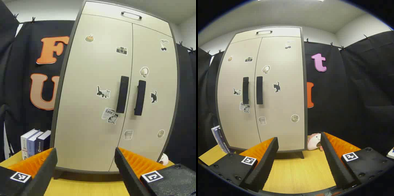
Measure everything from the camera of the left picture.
Input: Camera-to-black vertical handle at pixel (x=123, y=94) range? Answer in a sentence.
Output: The z-distance from the camera to the black vertical handle at pixel (x=123, y=94) is 0.430 m.
Input: What's the depth of the spot at (x=110, y=135) in this frame? Answer in a sentence.
Output: The camera is separated from the spot at (x=110, y=135) by 0.468 m.
Input: please estimate depth for the beige double-door shoe cabinet at pixel (x=91, y=112)
Answer in a sentence.
Output: The beige double-door shoe cabinet at pixel (x=91, y=112) is at a depth of 0.457 m.
Input: distance the beige double-door shoe cabinet at pixel (x=91, y=112) and the black vertical handle at pixel (x=123, y=94)
Answer in a sentence.
Output: The estimated distance from the black vertical handle at pixel (x=123, y=94) to the beige double-door shoe cabinet at pixel (x=91, y=112) is 0.147 m.
Input: How far into the scene is the matching handle at pixel (x=139, y=97), counting from the camera? Answer in a sentence.
Output: From the viewpoint of this photo, the matching handle at pixel (x=139, y=97) is 0.447 m away.
Input: Find the depth of the spot at (x=166, y=89). Answer in a sentence.
Output: The camera sees the spot at (x=166, y=89) at a depth of 0.497 m.
